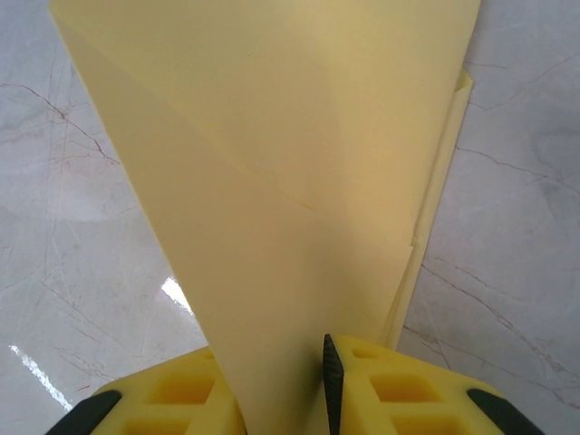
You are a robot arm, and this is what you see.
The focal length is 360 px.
Operator: Does the TCP fall short of the layered paper located at column 272, row 163 after 0.02 m along its heading? Return JSON.
Robot: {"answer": true}
Operator: in gripper frame, up/down to the layered paper located at column 272, row 163 in m? Return JSON. Count down as positive.
Robot: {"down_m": -0.041}
Operator: Where is the layered paper located at column 272, row 163 left-right relative to the gripper fingers, and how far in m? Return JSON. Count left as positive.
Robot: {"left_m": 0.006}
